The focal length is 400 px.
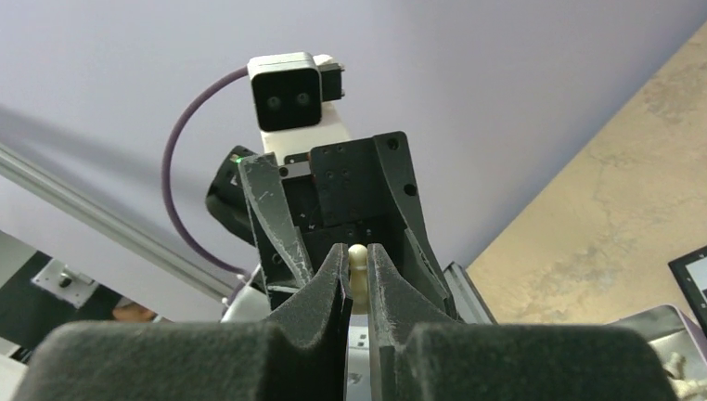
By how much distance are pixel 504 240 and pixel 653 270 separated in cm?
26.5

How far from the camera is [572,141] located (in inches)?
27.03

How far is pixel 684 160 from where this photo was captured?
491 mm

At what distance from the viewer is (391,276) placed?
0.351 ft

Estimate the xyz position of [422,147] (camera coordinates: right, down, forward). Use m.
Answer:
(0.118, -0.090, 0.687)

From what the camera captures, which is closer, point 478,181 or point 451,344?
point 451,344

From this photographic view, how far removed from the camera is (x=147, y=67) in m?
0.622

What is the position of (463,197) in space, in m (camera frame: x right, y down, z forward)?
(0.197, -0.006, 0.720)

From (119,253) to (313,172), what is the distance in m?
0.693

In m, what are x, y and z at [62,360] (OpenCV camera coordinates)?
(-0.023, 0.013, 0.032)

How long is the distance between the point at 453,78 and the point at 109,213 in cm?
62.7

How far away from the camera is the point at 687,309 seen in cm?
38.6

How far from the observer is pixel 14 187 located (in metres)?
0.725

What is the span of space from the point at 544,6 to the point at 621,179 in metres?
0.288

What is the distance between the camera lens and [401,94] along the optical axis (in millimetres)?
654

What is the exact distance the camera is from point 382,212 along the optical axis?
249 mm

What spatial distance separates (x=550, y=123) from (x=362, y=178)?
0.552 meters

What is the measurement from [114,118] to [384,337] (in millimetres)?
713

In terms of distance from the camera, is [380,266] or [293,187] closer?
[380,266]

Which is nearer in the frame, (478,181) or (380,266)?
(380,266)

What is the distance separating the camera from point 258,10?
0.600 meters

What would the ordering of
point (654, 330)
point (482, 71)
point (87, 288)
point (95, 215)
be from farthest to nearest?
1. point (87, 288)
2. point (95, 215)
3. point (482, 71)
4. point (654, 330)

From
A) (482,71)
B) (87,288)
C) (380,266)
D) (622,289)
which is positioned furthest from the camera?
(87,288)
